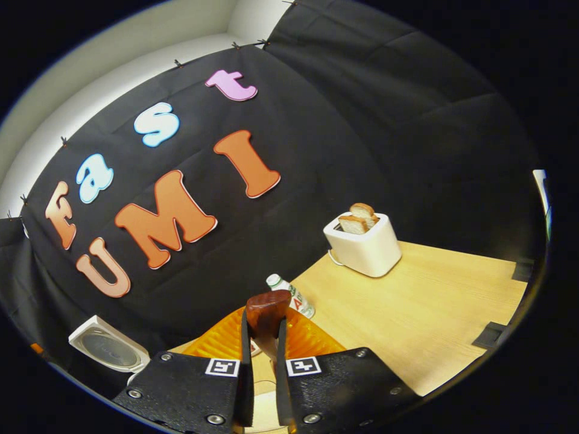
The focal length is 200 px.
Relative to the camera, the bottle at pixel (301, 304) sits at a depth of 0.48 metres.
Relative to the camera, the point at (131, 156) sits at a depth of 0.58 metres.
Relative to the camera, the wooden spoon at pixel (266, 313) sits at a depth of 0.11 metres.
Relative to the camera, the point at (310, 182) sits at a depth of 0.82 metres.
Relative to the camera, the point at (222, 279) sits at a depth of 0.73 metres.
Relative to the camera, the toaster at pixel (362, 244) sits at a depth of 0.45 metres.
